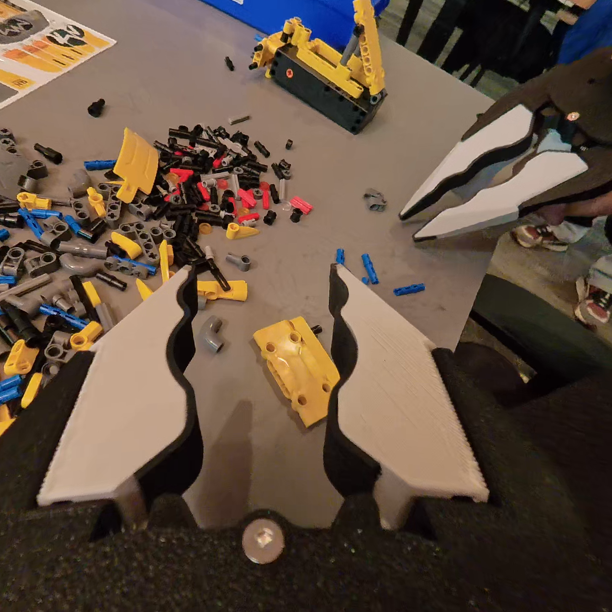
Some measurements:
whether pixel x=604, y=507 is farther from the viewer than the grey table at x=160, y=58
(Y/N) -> N
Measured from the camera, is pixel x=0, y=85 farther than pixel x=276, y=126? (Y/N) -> N
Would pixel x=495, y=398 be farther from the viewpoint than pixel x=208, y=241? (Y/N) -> Y
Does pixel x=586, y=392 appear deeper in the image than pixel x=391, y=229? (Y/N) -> N
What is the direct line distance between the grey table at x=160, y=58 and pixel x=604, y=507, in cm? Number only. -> 44.0
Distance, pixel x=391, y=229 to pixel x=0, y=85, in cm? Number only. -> 30.6
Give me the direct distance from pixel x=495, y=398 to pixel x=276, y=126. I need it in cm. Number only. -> 32.1
